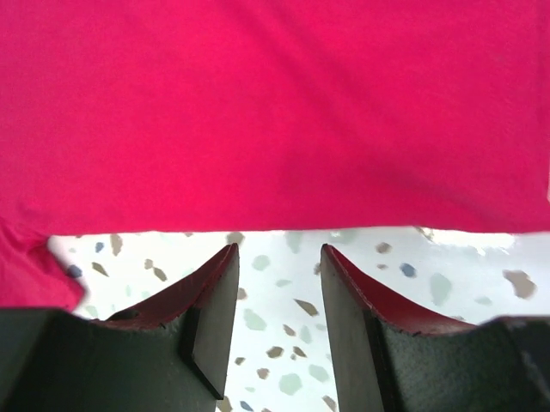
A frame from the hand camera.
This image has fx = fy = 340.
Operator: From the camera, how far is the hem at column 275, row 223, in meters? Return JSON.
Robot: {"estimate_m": 0.229}
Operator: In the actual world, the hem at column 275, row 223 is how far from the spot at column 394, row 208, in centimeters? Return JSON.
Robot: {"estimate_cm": 7.7}
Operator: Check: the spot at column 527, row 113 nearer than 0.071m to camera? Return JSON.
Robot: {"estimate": false}
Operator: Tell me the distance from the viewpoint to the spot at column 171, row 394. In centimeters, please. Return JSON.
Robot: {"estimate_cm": 6.6}
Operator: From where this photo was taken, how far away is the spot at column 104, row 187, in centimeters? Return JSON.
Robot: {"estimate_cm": 26.4}
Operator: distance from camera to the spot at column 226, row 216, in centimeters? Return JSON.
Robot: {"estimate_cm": 23.9}
